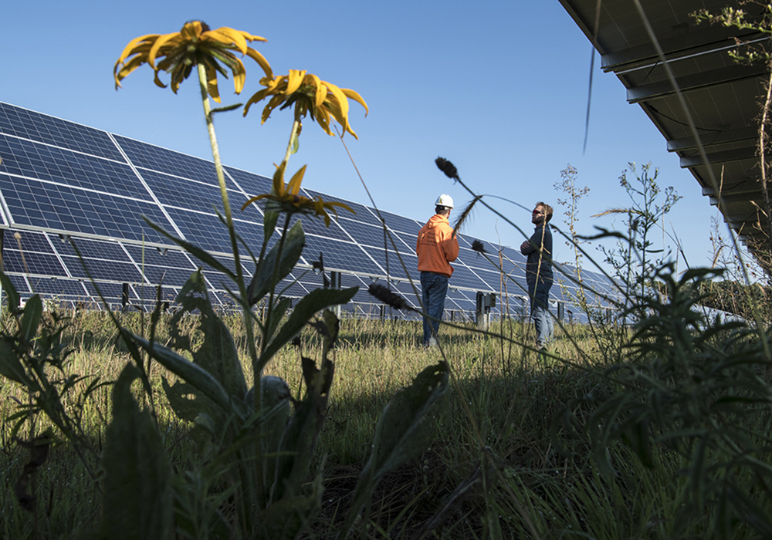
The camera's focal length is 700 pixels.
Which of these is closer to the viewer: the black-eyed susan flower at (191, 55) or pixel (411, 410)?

the black-eyed susan flower at (191, 55)

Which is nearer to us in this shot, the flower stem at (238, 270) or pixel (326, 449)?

the flower stem at (238, 270)

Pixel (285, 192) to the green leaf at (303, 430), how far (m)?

approximately 0.151 metres

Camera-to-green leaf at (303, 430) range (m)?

approximately 0.439 metres

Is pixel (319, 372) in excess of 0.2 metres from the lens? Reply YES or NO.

YES

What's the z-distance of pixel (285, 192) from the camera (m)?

approximately 0.400 metres

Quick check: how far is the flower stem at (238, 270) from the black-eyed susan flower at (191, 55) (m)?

approximately 0.126 metres

